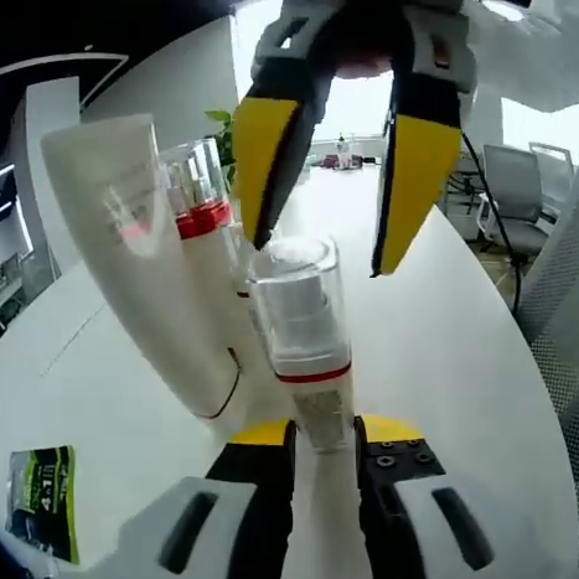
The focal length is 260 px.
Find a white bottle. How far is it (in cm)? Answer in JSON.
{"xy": [293, 275], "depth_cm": 6.8}
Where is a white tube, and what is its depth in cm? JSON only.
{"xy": [130, 234], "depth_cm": 7.6}
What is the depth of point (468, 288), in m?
0.253
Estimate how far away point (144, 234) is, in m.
0.083
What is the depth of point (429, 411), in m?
0.149
